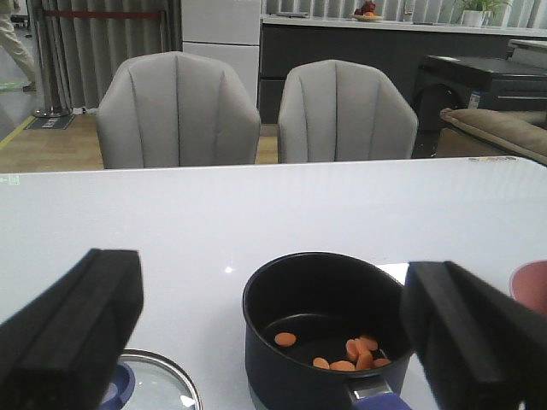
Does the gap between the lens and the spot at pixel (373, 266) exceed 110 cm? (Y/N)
N

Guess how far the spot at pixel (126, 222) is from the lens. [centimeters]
69.1 cm

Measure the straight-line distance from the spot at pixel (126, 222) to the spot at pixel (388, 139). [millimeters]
979 mm

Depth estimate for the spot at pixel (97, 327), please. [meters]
0.080 m

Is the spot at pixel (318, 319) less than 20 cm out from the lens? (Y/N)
N

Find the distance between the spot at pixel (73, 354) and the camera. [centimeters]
7.1 cm

